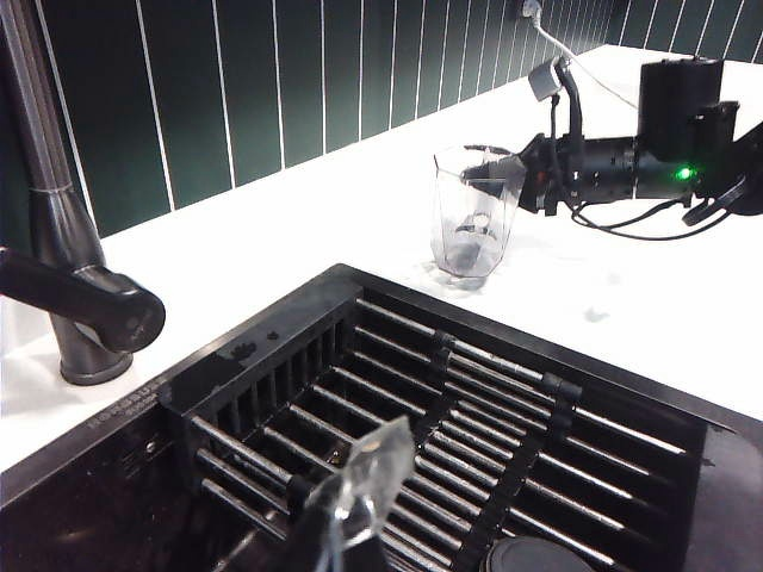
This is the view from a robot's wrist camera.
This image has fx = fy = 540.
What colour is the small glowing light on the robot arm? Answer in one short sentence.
The small glowing light is green.
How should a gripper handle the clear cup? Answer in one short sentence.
Grip it gently and keep it upright so it doesn't crack or slip.
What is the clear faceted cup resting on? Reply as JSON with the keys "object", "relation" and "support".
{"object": "clear faceted cup", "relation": "on", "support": "countertop"}
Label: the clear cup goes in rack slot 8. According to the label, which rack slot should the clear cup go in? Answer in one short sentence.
The clear cup should go in rack slot 8.
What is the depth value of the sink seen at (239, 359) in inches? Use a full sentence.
The z-distance from the camera to the sink seen at (239, 359) is 16.3 inches.
